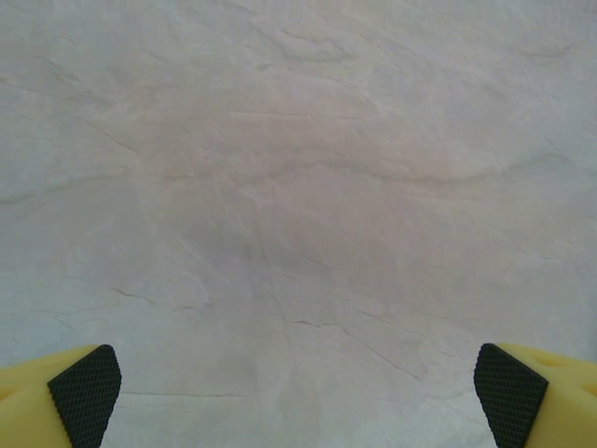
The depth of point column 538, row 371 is 7 cm.
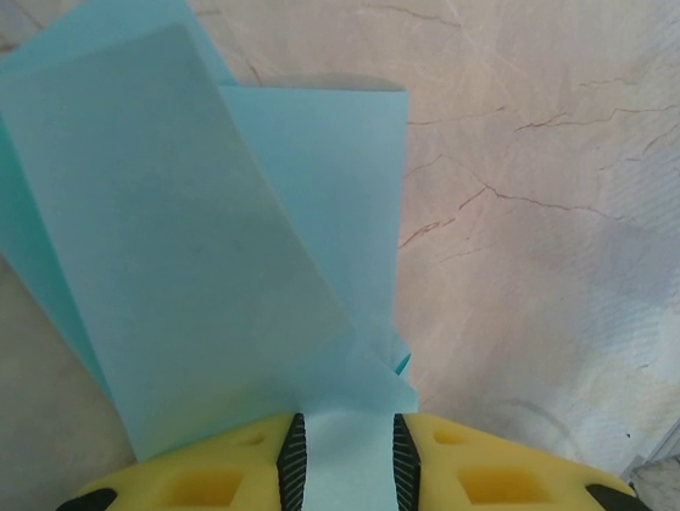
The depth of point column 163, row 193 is 6 cm.
